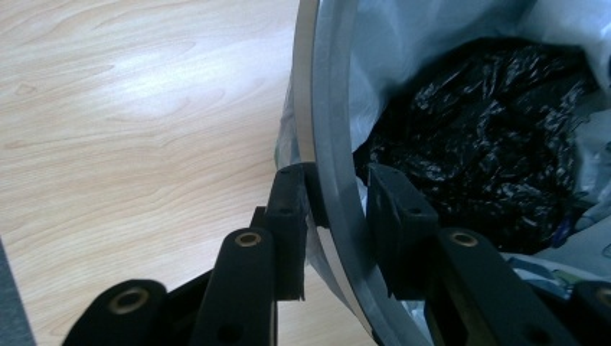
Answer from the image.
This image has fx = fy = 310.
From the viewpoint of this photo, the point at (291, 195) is 8.5 centimeters away.
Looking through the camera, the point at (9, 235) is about 36.3 centimeters away.
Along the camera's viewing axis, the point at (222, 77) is 37.6 centimeters out.
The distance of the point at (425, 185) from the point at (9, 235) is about 45.9 centimeters.
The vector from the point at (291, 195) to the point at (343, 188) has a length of 1.7 centimeters.
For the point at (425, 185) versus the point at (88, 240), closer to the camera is the point at (425, 185).
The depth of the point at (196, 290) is 6.7 centimeters.
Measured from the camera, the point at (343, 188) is 9.4 centimeters away.
